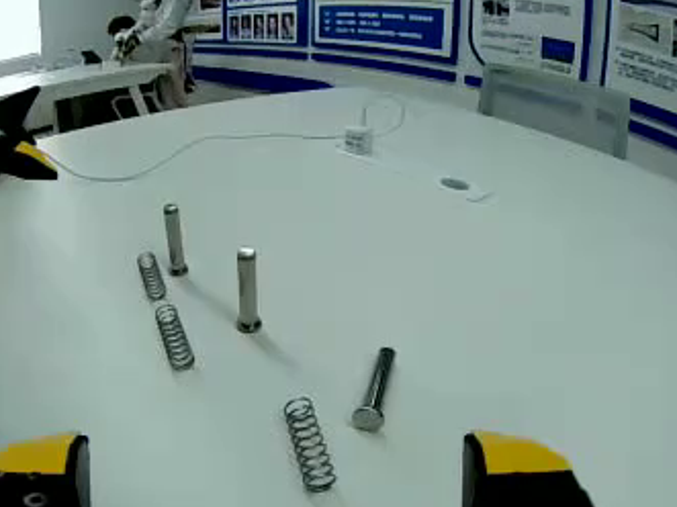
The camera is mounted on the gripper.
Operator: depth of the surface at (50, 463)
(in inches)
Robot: approx. 2.9 in
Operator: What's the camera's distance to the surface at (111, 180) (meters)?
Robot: approx. 0.505 m
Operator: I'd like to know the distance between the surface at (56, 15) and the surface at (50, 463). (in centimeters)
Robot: approx. 471.3 cm
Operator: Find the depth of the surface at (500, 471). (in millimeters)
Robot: approx. 86 mm
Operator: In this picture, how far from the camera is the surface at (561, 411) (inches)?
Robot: approx. 9.1 in
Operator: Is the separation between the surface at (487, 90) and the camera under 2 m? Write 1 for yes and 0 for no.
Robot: 1
